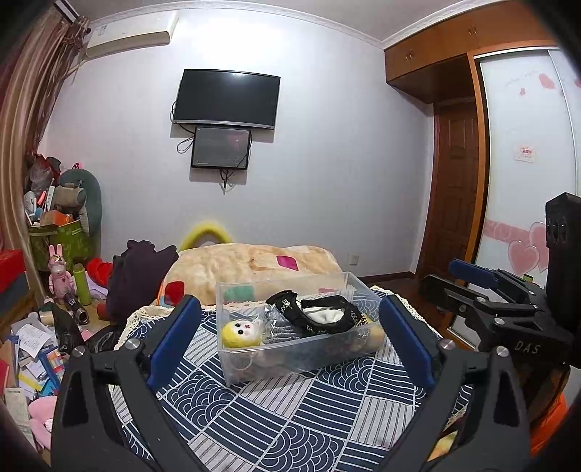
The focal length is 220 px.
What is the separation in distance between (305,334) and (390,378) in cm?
14.8

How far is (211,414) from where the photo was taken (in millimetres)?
189

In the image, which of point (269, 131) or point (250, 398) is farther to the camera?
point (269, 131)

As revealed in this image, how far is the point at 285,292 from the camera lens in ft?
1.112

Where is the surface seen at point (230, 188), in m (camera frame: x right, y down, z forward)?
(-0.437, -0.334, 1.547)

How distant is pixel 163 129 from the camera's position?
4.198 ft

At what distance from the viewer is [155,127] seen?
4.122 feet

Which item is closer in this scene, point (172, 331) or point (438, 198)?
point (172, 331)

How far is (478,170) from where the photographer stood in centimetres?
143.9

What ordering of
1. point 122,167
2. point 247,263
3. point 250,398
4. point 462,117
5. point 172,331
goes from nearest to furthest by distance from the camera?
point 172,331, point 250,398, point 247,263, point 122,167, point 462,117

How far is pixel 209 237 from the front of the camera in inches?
61.35

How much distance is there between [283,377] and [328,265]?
738 millimetres

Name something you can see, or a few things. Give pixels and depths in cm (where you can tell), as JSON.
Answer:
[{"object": "clear plastic bin", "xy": [254, 367]}, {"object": "beige blanket", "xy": [254, 264], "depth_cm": 82.5}, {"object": "blue-and-white patterned cloth", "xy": [290, 417], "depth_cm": 19.9}, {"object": "wooden door", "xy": [453, 189], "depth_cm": 176.1}, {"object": "dark garment", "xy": [142, 275], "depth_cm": 64.1}]

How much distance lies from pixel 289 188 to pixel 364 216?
75.2 cm

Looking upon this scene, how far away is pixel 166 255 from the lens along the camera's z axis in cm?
80.8

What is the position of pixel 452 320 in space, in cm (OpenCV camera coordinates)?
(112.7, 59.5, 117.1)

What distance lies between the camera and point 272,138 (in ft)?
5.067

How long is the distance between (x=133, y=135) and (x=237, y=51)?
1022mm
